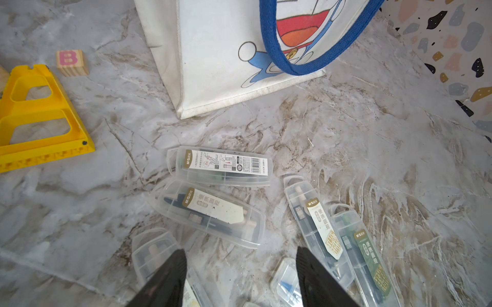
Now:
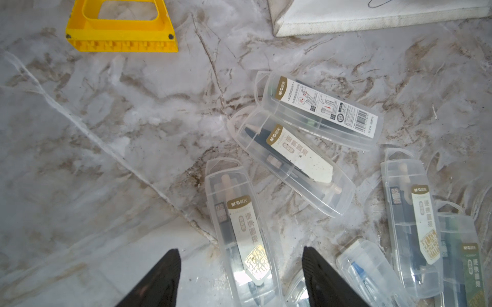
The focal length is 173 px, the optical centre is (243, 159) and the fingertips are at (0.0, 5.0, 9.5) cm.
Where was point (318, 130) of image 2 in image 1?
[225, 182]
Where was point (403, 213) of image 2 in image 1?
[309, 224]
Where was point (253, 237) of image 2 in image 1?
[185, 296]
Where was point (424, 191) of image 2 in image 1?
[316, 203]
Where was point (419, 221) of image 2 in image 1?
[319, 227]
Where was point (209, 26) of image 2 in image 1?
[122, 124]
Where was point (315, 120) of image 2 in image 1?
[221, 175]
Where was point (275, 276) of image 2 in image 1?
out of view
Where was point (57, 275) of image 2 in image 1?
out of view
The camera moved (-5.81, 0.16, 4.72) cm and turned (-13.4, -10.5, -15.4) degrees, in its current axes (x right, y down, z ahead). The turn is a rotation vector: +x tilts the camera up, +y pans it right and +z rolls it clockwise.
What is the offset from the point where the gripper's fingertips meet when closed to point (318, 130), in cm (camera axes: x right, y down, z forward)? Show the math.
In image 1: (225, 182)
Lens distortion: small
Without the rotation = (225, 182) rotated by (13.4, 10.5, 15.4) degrees = (257, 140)
Parallax in x = 257 − 318 = -61 px
Pixels from centre = 257 − 243 = 14 px
Depth = (focal length × move right − pixels from centre × move ahead) ÷ parallax = (173 × (-5.81) − 14 × 4.72) ÷ (-61) = (-1005.13 − 66.08) ÷ (-61) = -1071.21 ÷ (-61) = 17.6 cm
Right of the camera ≈ 7.7 cm
Down from the camera ≈ -2.7 cm
Offset = (right, down, depth) − fingertips = (7.7, -2.7, 17.6) − (0.0, 5.0, 9.5) = (7.7, -7.7, 8.1) cm
Between the fingers? no
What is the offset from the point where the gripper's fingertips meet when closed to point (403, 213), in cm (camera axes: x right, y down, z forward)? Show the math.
In image 1: (309, 224)
Lens distortion: small
Without the rotation = (309, 224) rotated by (13.4, 10.5, 15.4) degrees = (327, 204)
Parallax in x = 327 − 403 = -76 px
Pixels from centre = 327 − 243 = 84 px
Depth = (focal length × move right − pixels from centre × move ahead) ÷ parallax = (173 × (-5.81) − 84 × 4.72) ÷ (-76) = (-1005.13 − 396.48) ÷ (-76) = -1401.61 ÷ (-76) = 18.4 cm
Right of the camera ≈ 17.1 cm
Down from the camera ≈ 5.4 cm
Offset = (right, down, depth) − fingertips = (17.1, 5.4, 18.4) − (0.0, 5.0, 9.5) = (17.1, 0.4, 8.9) cm
Between the fingers? no
